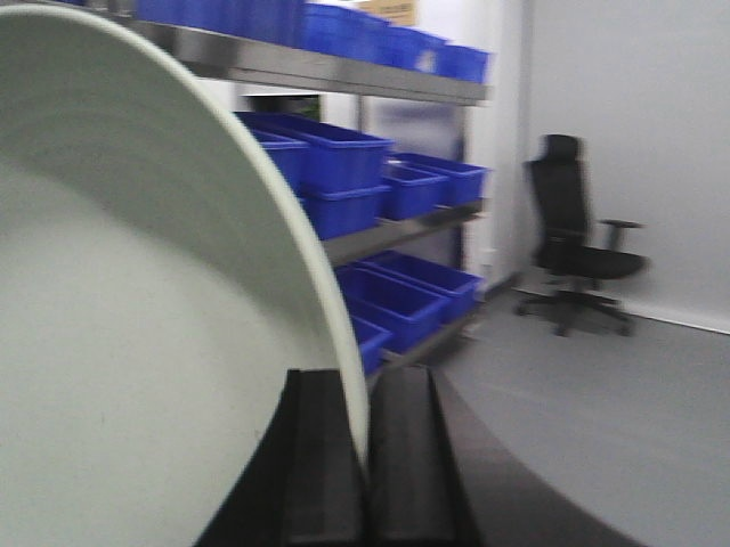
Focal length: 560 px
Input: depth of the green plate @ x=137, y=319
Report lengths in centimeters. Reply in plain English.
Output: The green plate @ x=137, y=319 appears at a camera distance of 15.6 cm.
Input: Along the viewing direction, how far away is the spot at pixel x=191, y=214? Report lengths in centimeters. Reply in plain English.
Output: The spot at pixel x=191, y=214 has a depth from the camera of 14.4 cm.
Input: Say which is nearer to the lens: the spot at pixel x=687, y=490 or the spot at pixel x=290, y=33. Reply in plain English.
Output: The nearer to the camera, of the spot at pixel x=687, y=490 and the spot at pixel x=290, y=33, is the spot at pixel x=290, y=33.
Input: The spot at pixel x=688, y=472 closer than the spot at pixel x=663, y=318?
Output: Yes.
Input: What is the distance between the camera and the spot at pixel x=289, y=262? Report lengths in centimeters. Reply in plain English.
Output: By my estimate, the spot at pixel x=289, y=262 is 12.6 cm from the camera.
